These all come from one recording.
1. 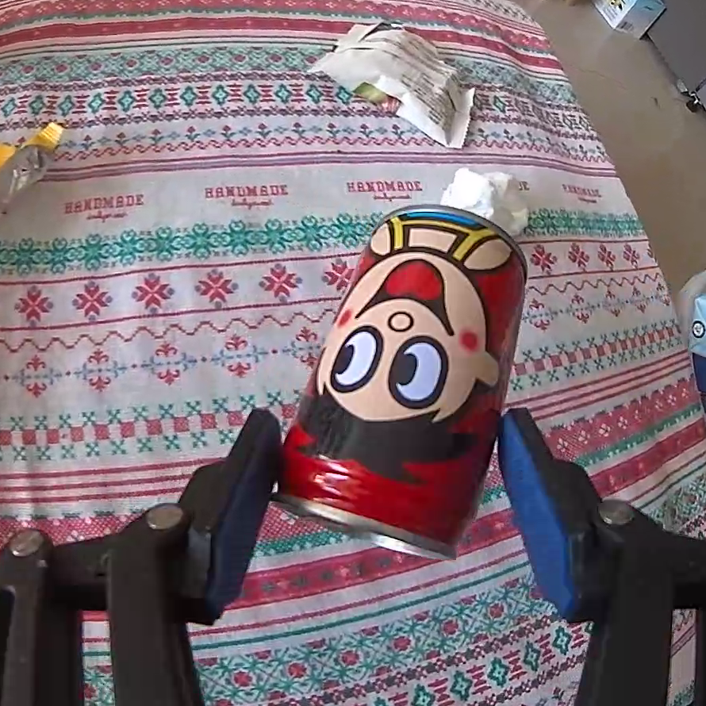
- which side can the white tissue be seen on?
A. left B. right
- B. right
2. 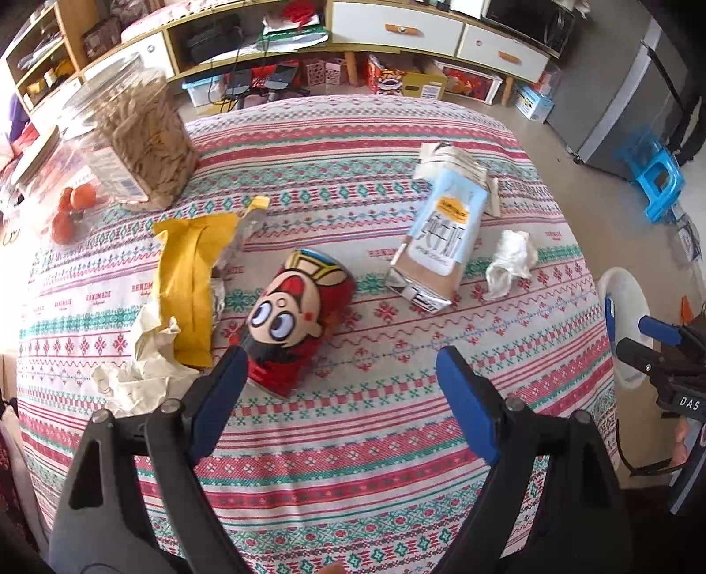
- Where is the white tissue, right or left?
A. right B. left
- A. right
